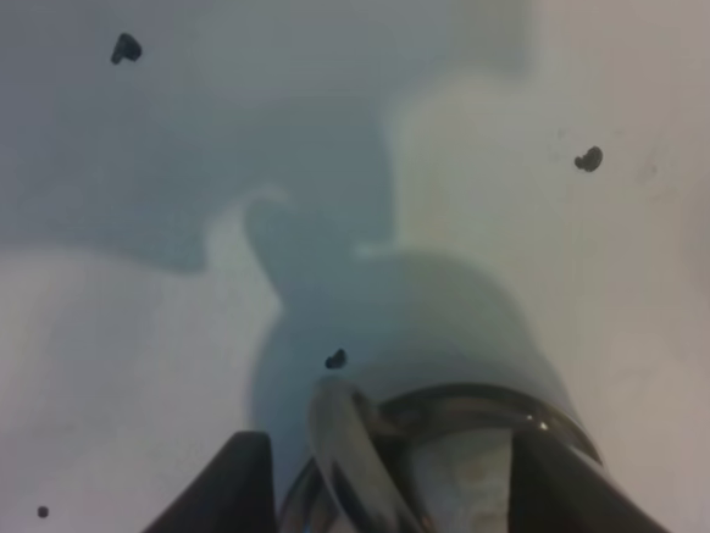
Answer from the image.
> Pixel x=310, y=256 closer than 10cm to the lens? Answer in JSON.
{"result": false}
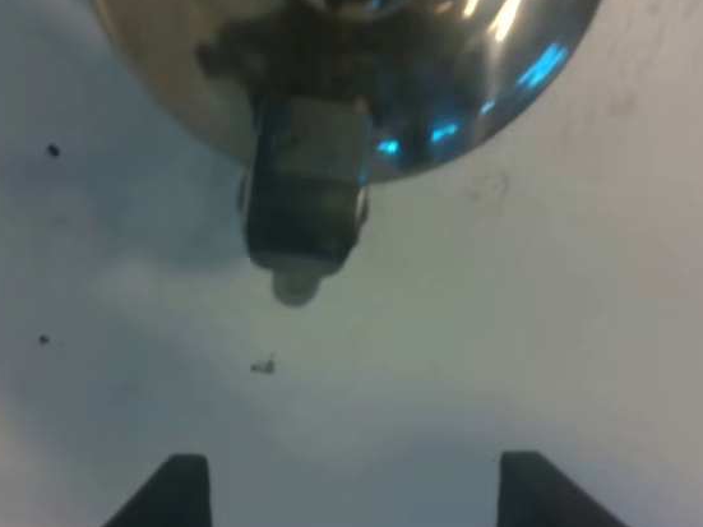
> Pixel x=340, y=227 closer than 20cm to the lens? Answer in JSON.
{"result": true}
